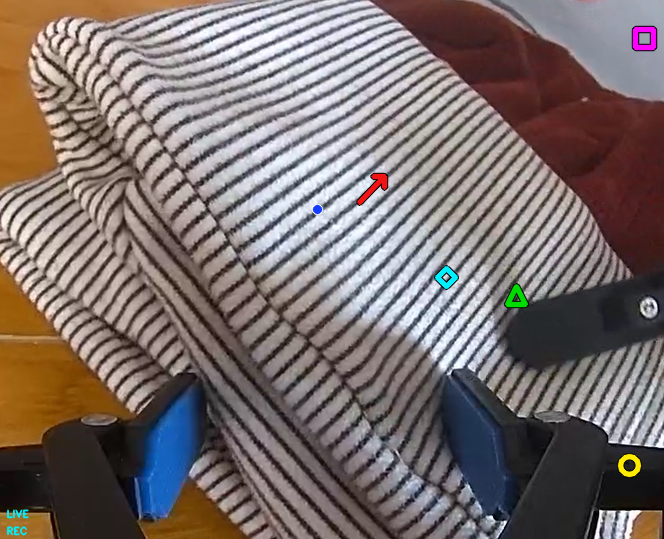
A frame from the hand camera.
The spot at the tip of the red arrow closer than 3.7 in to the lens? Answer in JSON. {"result": false}
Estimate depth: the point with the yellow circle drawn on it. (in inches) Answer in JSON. {"result_in": 3.6}
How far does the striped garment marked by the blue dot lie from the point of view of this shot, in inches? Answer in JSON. {"result_in": 5.7}
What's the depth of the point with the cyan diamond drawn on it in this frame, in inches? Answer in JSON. {"result_in": 6.3}
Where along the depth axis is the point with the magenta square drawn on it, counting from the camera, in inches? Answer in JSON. {"result_in": 40.0}
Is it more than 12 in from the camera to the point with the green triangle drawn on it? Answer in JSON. {"result": false}
